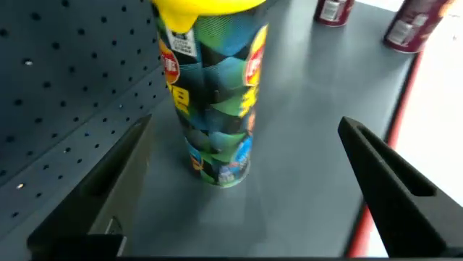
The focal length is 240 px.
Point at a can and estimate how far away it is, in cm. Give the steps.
Location: (331, 20)
Edges: (315, 13), (349, 13)
Size in the image = 349 - 315 = 34 px
Physical size ≈ 6.2 cm
Depth = focal length × physical size / size in the image = 240 × 6.2 / 34 = 43.8 cm
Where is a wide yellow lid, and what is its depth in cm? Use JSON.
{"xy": [179, 11], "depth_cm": 11.2}
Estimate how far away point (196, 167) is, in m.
0.26
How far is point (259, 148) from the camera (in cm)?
30.2
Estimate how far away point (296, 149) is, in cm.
29.9
